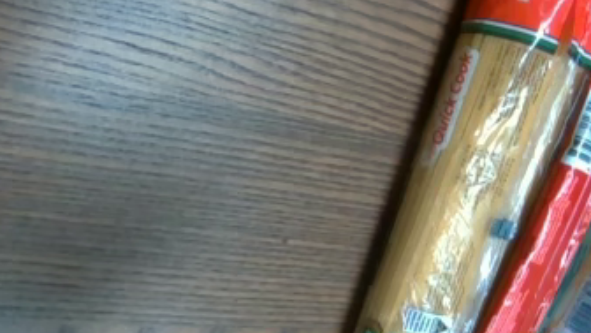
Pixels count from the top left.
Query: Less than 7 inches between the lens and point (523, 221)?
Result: no
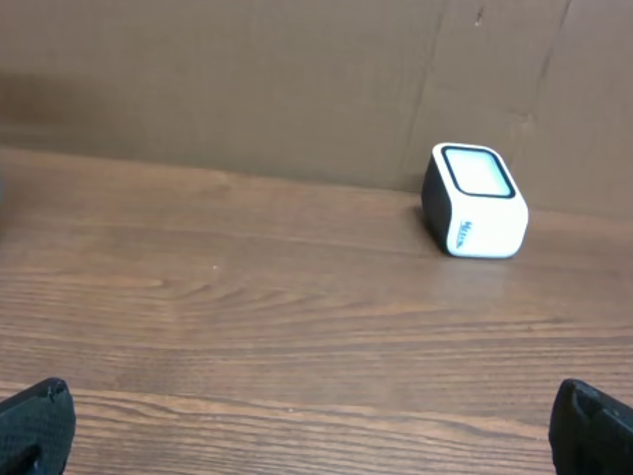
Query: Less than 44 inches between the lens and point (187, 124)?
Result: yes
